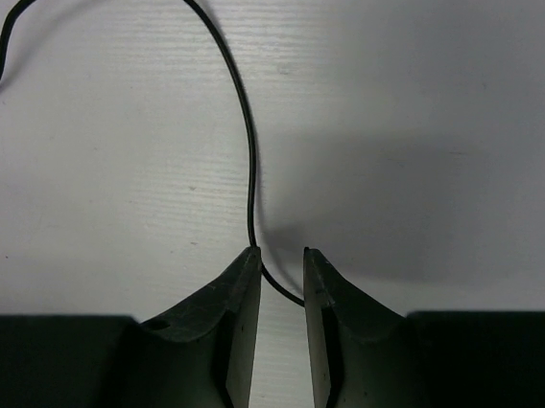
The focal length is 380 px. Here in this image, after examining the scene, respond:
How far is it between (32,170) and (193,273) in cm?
8.4

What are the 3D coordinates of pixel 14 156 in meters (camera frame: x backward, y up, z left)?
(-0.165, 0.021, 0.112)

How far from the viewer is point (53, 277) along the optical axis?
0.188m

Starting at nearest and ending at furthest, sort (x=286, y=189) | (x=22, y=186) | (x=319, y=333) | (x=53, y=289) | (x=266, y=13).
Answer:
(x=319, y=333)
(x=266, y=13)
(x=286, y=189)
(x=22, y=186)
(x=53, y=289)

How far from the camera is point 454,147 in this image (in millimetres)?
133

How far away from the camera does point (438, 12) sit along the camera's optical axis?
11.9 cm

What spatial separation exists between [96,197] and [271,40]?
0.100 m

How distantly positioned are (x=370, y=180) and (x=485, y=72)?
52 mm

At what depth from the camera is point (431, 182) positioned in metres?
0.139

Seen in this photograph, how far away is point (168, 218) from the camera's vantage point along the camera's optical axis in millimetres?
164

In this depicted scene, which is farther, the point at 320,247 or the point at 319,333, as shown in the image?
the point at 320,247

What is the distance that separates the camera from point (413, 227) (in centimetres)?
14.7

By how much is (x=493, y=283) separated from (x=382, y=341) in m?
0.135

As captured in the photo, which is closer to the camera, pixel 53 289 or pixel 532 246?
pixel 532 246

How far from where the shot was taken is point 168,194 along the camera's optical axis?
16.0 centimetres

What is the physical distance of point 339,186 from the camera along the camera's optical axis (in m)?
0.146

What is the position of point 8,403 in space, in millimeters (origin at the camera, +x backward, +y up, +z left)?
(-30, -16, 21)
